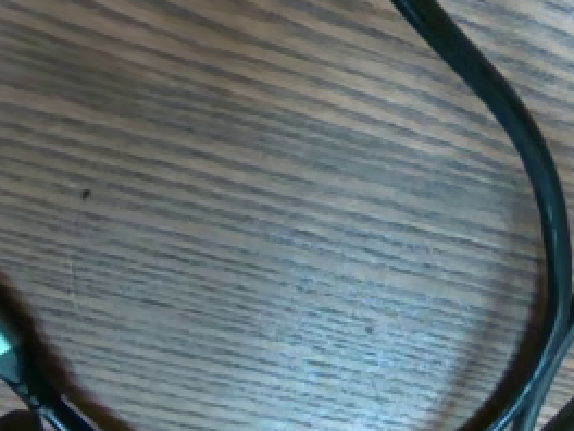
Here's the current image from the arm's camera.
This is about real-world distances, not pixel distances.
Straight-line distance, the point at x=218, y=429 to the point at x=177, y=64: 3 in.
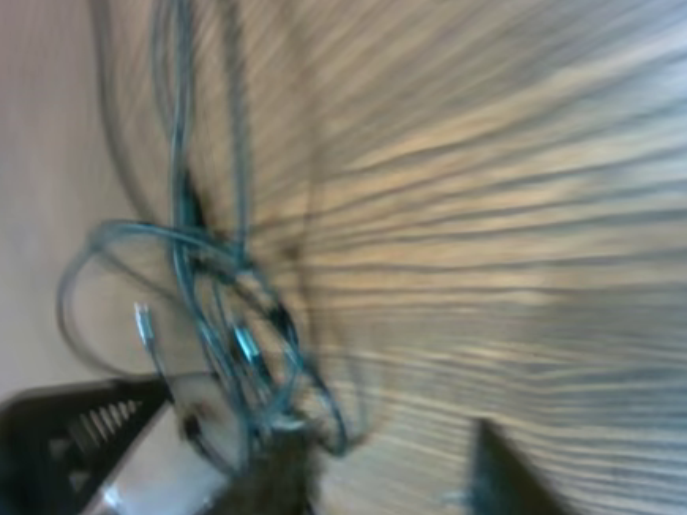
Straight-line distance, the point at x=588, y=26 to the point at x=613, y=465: 4 in.
